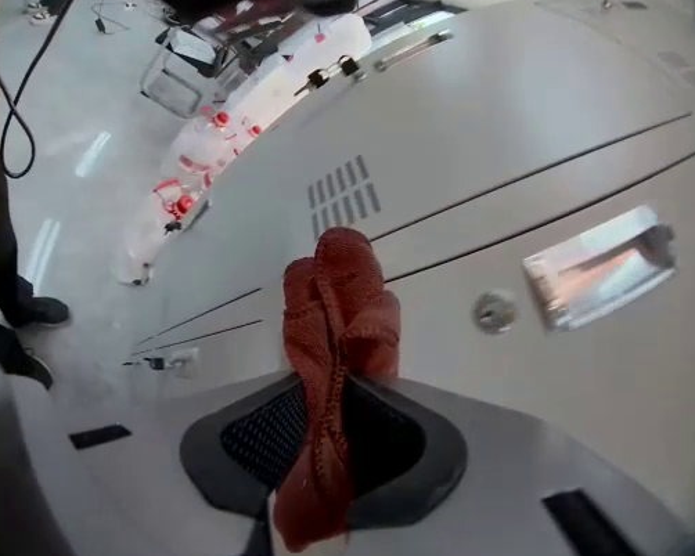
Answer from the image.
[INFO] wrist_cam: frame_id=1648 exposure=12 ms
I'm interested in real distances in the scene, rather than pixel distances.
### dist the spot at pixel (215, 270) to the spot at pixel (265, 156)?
Just about 18.0 cm.

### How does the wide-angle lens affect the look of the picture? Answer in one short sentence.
The view is distorted, with the scene looking curved towards the edges.

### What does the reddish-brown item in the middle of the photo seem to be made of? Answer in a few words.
Woven or knitted fabric

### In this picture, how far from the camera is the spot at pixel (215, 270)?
The camera is 25.7 cm from the spot at pixel (215, 270).

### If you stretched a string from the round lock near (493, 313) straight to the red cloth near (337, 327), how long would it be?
~8.2 cm

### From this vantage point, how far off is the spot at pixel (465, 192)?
Roughly 11.9 cm from the viewpoint.

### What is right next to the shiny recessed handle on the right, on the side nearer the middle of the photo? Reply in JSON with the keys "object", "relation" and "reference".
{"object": "round keyhole lock", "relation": "next to", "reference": "shiny recessed handle"}

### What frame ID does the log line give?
The log line gives frame ID 1648.

